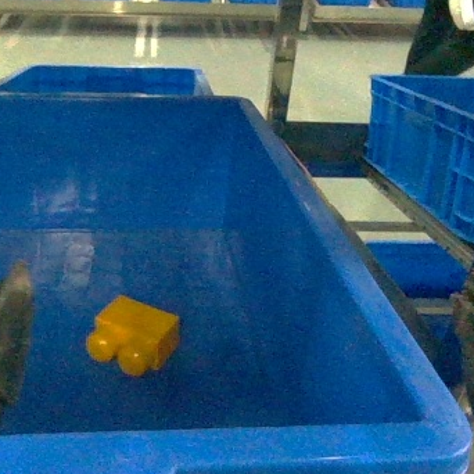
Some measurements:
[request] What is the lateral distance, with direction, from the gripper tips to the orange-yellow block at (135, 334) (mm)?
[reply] left by 53 millimetres
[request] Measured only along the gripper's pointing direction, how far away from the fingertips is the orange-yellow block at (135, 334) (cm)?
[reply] 25.6 centimetres
